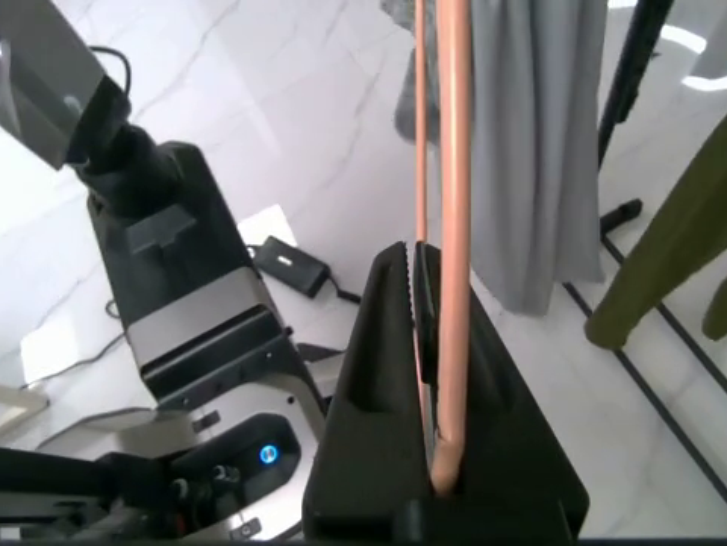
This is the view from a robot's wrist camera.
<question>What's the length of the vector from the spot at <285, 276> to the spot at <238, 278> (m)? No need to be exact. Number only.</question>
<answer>0.8</answer>
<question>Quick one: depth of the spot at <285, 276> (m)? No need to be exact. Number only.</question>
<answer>1.3</answer>
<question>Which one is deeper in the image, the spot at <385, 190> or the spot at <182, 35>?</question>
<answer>spot at <182, 35></answer>
